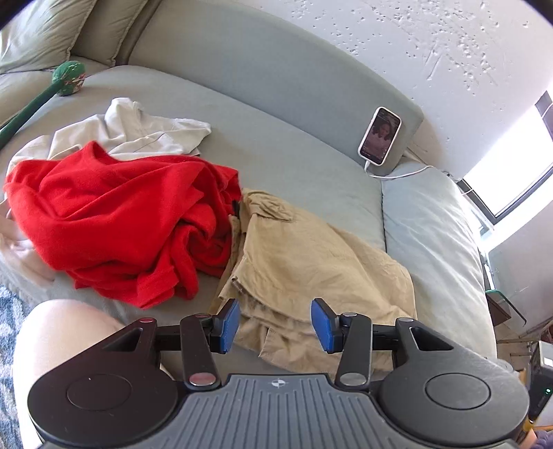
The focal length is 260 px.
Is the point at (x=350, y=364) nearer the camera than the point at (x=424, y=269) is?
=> yes
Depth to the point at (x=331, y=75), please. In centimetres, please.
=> approximately 58.1cm
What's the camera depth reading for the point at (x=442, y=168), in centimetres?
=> approximately 83.4cm
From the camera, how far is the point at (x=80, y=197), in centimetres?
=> approximately 15.8cm
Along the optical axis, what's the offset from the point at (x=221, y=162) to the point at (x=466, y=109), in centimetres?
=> approximately 21.8cm
